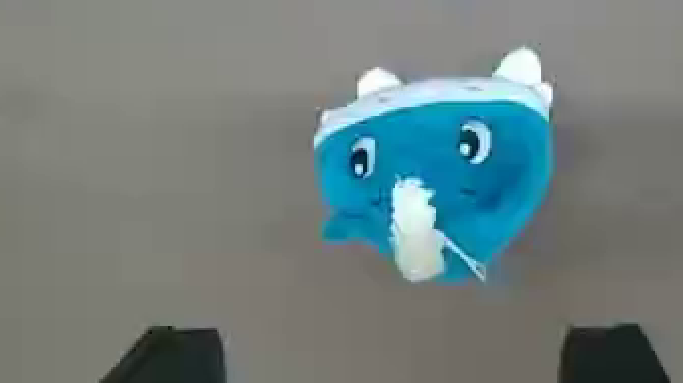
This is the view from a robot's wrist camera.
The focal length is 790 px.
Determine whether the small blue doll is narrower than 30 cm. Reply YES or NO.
YES
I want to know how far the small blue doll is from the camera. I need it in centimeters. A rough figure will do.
41
